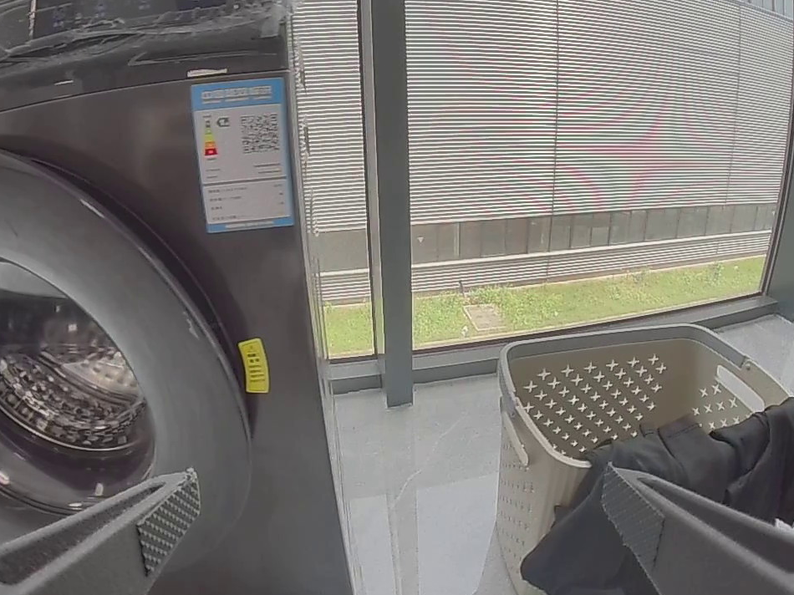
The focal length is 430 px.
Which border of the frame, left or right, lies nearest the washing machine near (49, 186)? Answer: Left.
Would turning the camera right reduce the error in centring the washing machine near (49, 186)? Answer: No.
